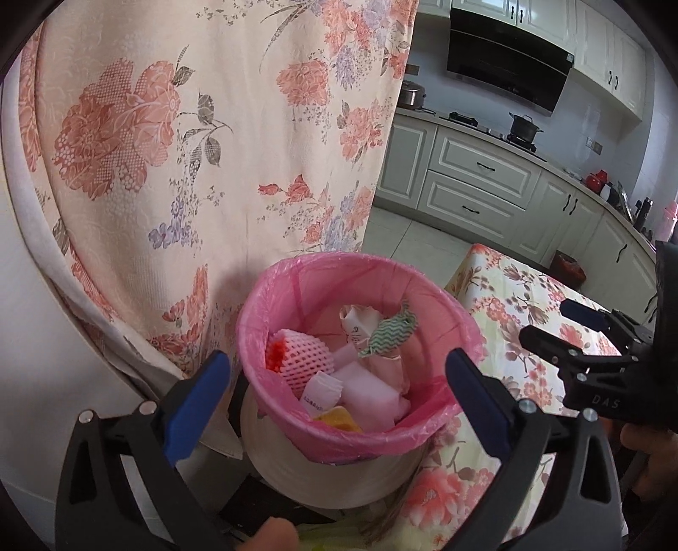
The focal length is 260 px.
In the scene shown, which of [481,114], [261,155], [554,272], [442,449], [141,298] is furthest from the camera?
[481,114]

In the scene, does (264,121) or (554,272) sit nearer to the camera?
(264,121)

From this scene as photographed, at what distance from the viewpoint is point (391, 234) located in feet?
5.57

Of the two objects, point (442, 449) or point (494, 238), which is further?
point (494, 238)

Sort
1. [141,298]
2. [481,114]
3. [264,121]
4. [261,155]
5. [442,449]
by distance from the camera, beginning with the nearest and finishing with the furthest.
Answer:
[141,298] < [442,449] < [264,121] < [261,155] < [481,114]

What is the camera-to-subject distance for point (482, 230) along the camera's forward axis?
1.62m

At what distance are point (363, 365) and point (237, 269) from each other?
0.20m

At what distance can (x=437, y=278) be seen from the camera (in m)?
1.42

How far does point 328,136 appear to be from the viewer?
35.2cm

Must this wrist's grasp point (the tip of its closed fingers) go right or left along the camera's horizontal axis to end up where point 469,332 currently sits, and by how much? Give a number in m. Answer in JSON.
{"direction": "right", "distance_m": 0.141}

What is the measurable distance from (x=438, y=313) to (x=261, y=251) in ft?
0.82

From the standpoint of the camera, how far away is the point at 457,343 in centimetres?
26.2

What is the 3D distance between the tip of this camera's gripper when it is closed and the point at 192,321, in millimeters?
163

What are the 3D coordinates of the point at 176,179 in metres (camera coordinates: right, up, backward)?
(-0.127, 0.078, -0.166)

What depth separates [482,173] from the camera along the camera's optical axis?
1409mm

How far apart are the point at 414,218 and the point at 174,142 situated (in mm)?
1870

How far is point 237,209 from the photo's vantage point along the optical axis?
28.2 cm

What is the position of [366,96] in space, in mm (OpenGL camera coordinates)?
(56, 352, -413)

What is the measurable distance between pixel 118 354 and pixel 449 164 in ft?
5.95

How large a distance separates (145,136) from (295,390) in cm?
30.5

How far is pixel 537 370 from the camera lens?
302mm

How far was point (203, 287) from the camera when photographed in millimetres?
246

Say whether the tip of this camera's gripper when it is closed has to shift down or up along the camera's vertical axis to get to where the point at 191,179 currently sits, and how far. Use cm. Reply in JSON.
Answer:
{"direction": "up", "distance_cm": 12.6}

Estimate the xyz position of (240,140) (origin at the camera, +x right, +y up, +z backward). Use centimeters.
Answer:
(-10.3, 14.8, -23.6)

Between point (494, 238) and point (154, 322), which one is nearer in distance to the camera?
point (154, 322)

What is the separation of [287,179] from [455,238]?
5.632 ft

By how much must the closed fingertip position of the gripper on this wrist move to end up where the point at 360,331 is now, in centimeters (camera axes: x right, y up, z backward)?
(3.1, -3.6, -21.9)
